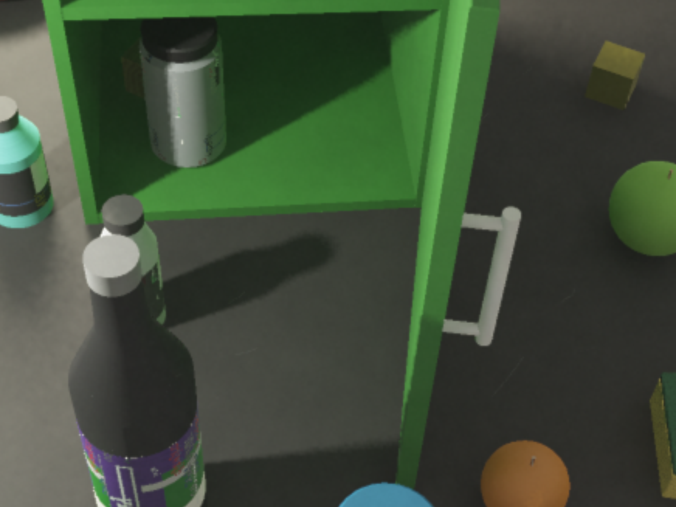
Input: Of the jar seen at column 183, row 89 and the bottle seen at column 137, row 414, which one is farther from the camera? Return JSON.
Output: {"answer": "jar"}
Input: Depth comparison between the surface at column 428, row 28 and the cube seen at column 614, row 75: which is farther? Return JSON.
Output: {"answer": "cube seen at column 614, row 75"}
Input: i need the depth for the surface at column 45, row 27
Answer in mm. Return JSON.
Output: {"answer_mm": 1228}
Input: Has the surface at column 39, row 335 got more than 630 millimetres of space between it and the camera? Return JSON.
Output: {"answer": true}
Input: Work out how far the cube seen at column 614, row 75 is from the jar seen at column 183, row 89. Answer in mm. Return JSON.
Output: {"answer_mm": 419}
Input: Please tell me whether the surface at column 93, row 196 or the surface at column 358, row 36 is farther from the camera. Return JSON.
Output: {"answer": "surface at column 358, row 36"}
Input: Range to the surface at column 383, row 135? Answer in mm. Return JSON.
Output: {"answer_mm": 1136}
